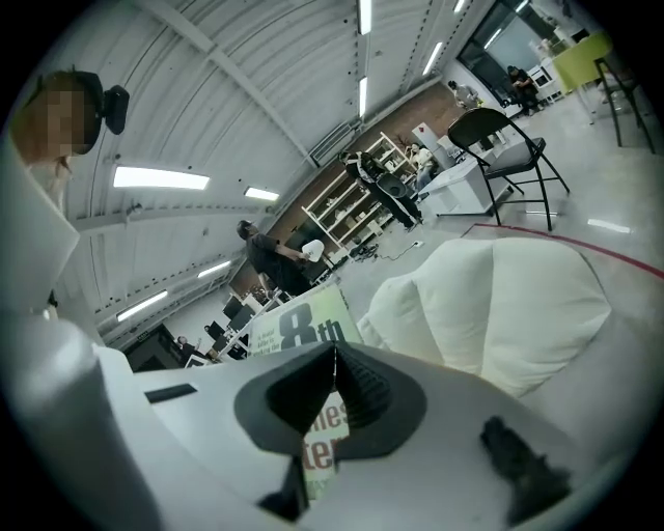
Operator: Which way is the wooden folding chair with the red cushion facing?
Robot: The folding chair in view is black, with no red cushion.
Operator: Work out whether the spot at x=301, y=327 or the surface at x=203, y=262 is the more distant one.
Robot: The surface at x=203, y=262 is more distant.
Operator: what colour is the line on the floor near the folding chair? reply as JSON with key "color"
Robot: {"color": "red"}
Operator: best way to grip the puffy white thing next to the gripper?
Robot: Pinch a fold gently, don't puncture it
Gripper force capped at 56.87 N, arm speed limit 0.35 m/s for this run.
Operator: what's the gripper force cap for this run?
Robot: The gripper force is capped at 56.87 N.
